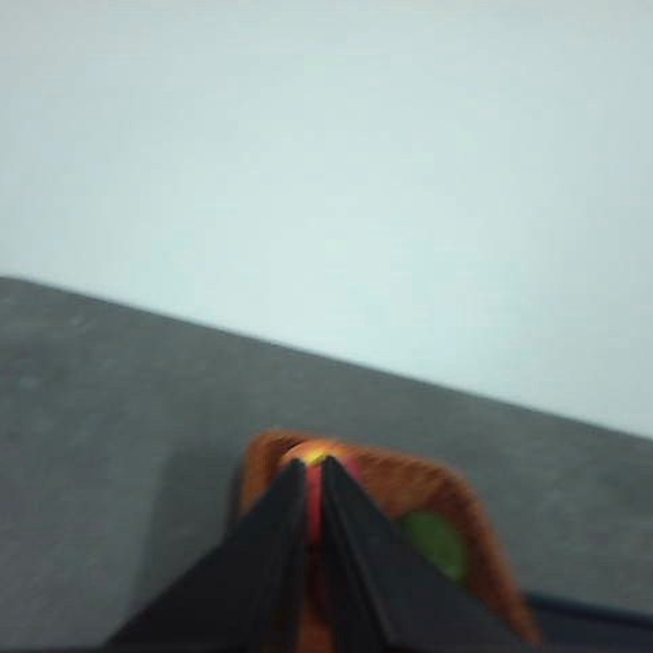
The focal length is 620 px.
Operator: What horizontal-and-vertical displacement aligns the gripper with the green fruit seen at (437, 540)?
Robot: Right: 8.8 cm, down: 22.9 cm.
Operator: With 70 cm more along my pointing direction, would I still be short of the brown wicker basket seen at (404, 483)? Return a boolean.
Robot: False
Operator: by how far is the brown wicker basket seen at (404, 483) above or below the gripper axis in the wrist cam image
Robot: Down: 23.9 cm.
Operator: find the forward offset of the green fruit seen at (437, 540) from the fingertips along the approach axis
Robot: 25.8 cm.
Operator: Which way, and how far, should the hand shift sideways to be centered on the brown wicker basket seen at (404, 483)?
Robot: Right: 7.7 cm.
